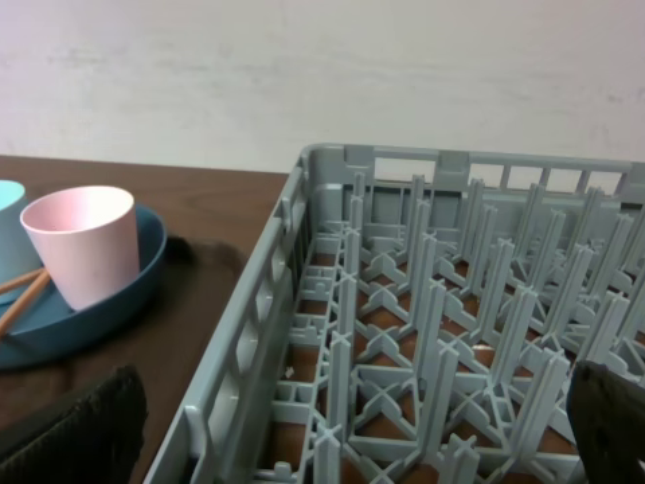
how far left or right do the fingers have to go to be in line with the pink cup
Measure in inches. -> 6.9 in left
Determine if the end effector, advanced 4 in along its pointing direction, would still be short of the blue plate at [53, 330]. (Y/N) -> Y
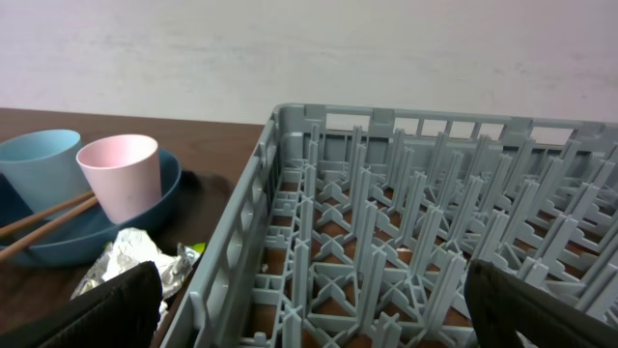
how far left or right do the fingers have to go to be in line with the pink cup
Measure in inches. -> 8.4 in left
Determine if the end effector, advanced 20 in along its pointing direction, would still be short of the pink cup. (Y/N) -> N
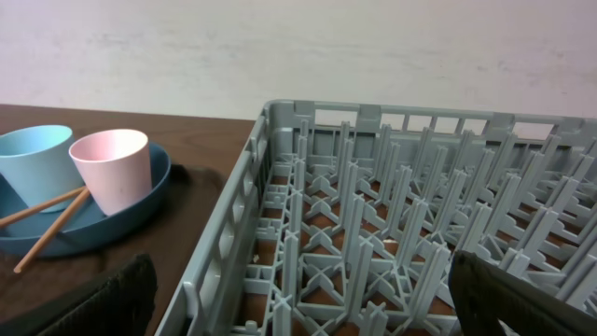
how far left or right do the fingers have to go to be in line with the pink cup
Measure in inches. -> 6.9 in left
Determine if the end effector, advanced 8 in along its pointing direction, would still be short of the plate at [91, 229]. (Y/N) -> N
